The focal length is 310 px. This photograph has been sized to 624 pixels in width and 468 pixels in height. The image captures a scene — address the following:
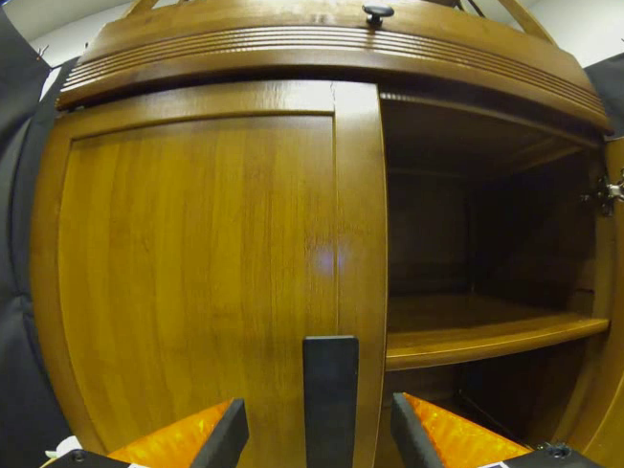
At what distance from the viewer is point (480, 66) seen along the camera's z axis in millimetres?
199

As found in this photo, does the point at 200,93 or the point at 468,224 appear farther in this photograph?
the point at 468,224

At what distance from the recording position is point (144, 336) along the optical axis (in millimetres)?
182

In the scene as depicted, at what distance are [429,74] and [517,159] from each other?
23.2cm

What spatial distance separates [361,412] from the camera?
18.3 centimetres

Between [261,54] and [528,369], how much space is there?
0.530 m

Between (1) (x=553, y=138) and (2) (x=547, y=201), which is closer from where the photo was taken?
(1) (x=553, y=138)

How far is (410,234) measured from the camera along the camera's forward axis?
51.8 centimetres

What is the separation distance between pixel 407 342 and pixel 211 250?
0.576 ft

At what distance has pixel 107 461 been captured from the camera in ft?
0.177

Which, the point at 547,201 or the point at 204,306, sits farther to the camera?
the point at 547,201

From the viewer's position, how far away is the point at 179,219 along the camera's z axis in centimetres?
18.9

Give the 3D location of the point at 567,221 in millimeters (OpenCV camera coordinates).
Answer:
(311, -28, 280)

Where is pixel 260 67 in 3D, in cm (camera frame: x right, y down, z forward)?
(-3.7, -14.0, 19.2)

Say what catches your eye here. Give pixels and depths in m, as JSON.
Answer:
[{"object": "upright black handle", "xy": [330, 412], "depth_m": 0.157}, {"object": "wooden shoe cabinet", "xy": [324, 49], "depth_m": 0.192}, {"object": "shelf", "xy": [486, 326], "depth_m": 0.255}]

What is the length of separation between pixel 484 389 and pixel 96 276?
609 mm

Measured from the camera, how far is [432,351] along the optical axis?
0.200 m

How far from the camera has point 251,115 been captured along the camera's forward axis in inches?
7.68
